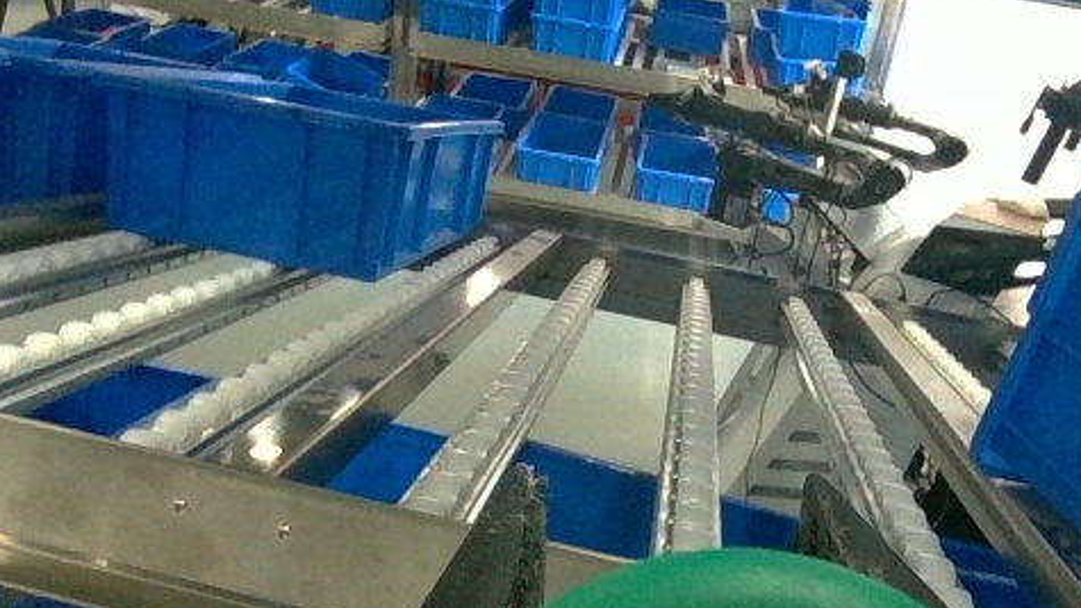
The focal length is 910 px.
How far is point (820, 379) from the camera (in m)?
0.891
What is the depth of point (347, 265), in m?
0.926
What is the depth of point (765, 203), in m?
1.550
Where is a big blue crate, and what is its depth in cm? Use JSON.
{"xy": [344, 183], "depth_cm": 89.7}
